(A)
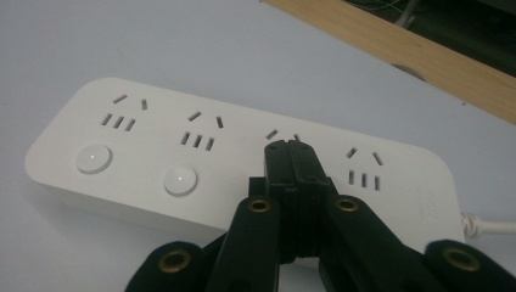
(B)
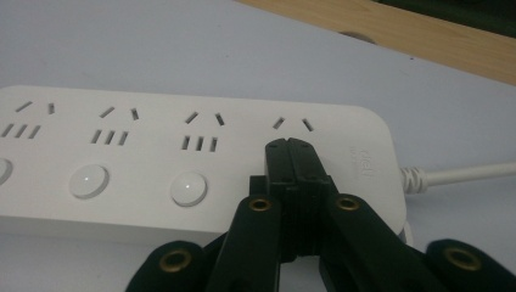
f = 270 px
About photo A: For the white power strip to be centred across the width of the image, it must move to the right.
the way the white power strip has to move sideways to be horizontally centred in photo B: right.
